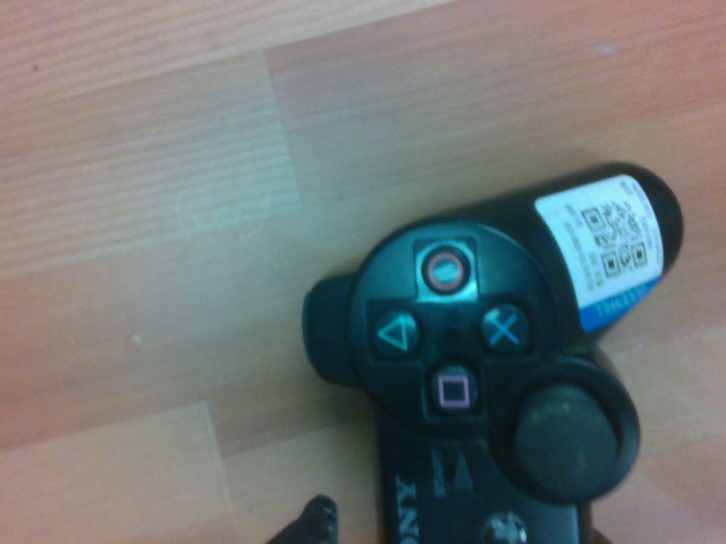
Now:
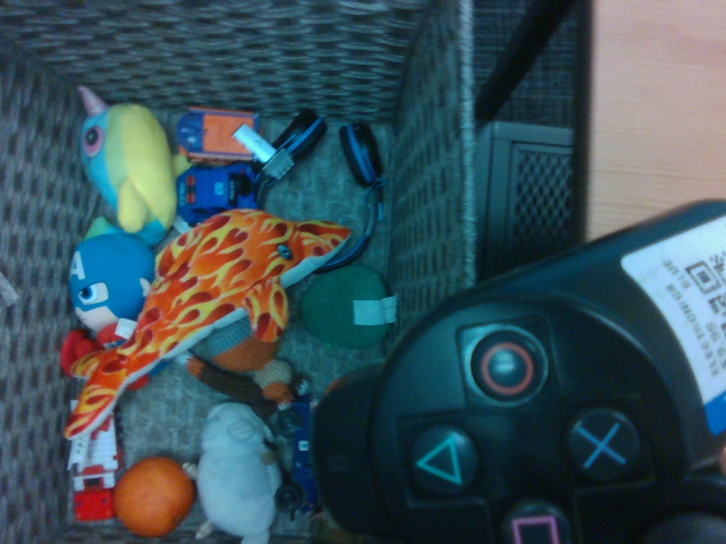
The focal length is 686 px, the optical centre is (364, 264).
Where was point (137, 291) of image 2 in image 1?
out of view
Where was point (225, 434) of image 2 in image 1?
out of view
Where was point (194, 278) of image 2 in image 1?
out of view
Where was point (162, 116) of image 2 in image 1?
out of view
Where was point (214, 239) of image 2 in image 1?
out of view
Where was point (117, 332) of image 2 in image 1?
out of view
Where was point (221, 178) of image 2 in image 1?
out of view
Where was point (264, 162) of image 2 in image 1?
out of view
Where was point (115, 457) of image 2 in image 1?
out of view
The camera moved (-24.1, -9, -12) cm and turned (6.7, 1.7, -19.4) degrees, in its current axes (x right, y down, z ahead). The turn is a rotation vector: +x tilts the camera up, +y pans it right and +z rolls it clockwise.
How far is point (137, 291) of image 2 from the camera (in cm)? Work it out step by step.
Same point in image 1: out of view, so can't triangulate
Estimated depth: about 68.3 cm
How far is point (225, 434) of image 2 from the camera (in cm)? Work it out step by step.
Same point in image 1: out of view, so can't triangulate
Estimated depth: about 70.3 cm
